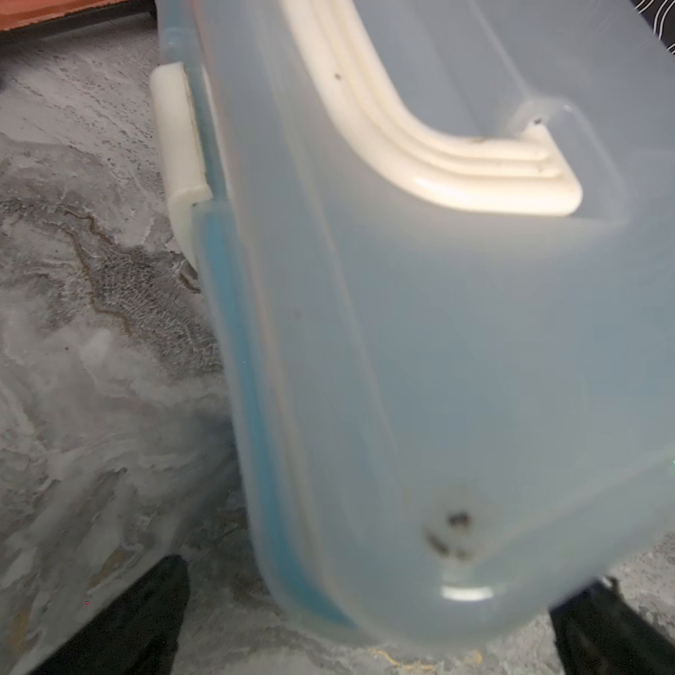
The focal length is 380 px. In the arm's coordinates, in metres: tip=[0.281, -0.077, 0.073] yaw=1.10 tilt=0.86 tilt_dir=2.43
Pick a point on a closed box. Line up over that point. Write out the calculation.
Closed box: pixel (538, 350)
Going straight down, the gripper lands at: (324, 508)
Offset right in the picture ≈ 0.032 m
Offset up in the picture ≈ 0.038 m
Picture right, in the arm's axes = (cos(yaw), sin(yaw)) = (cos(1.10), sin(1.10)) = (0.454, 0.891)
Picture up, in the arm's axes = (-sin(yaw), cos(yaw)) = (-0.891, 0.454)
Move = offset right × picture right + offset up × picture up = 0.032 × (0.454, 0.891) + 0.038 × (-0.891, 0.454) = (-0.019, 0.046) m
Goal = tip + move = (0.281, -0.077) + (-0.019, 0.046) = (0.262, -0.031) m
Distance to move = √((-0.019)² + 0.046²) = 0.050 m
Lined up before moving (within 0.02 m)? 0.050 ≥ 0.02, so no
